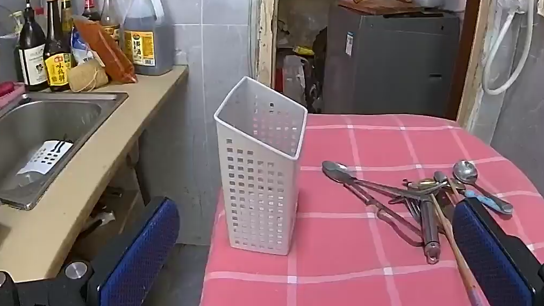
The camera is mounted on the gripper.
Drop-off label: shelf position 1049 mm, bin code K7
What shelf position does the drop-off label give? The label gives a shelf position of 1049 mm.
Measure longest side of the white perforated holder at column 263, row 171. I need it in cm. 19.6cm
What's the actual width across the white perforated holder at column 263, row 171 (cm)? 7.6cm
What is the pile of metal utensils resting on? The utensils are resting on a table covered with a pink checked cloth.
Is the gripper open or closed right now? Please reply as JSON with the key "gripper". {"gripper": "open"}
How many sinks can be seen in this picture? There is one sink.
